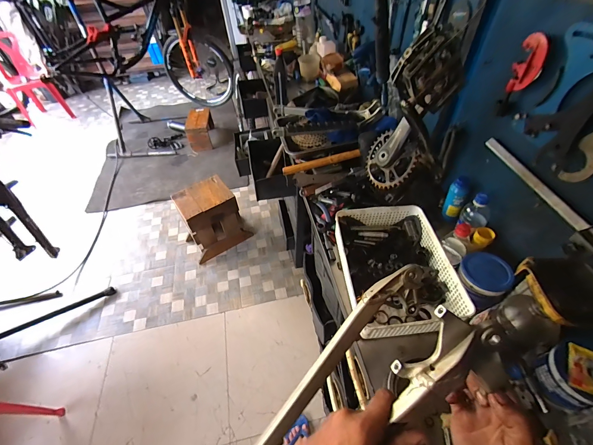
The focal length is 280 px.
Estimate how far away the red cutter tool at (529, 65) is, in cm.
55.6
